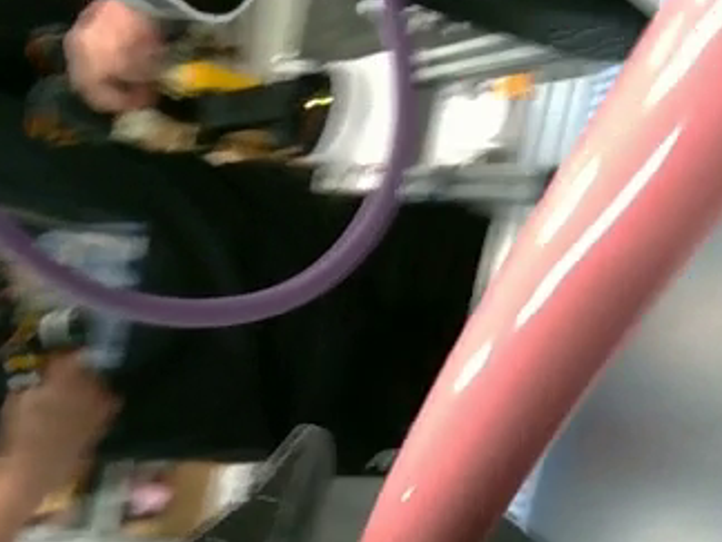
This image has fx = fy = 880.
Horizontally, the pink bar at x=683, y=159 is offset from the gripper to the right.
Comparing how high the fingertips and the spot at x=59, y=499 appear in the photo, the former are higher.
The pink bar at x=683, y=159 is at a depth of 0.062 m.
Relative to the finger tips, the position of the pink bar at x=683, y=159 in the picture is higher.
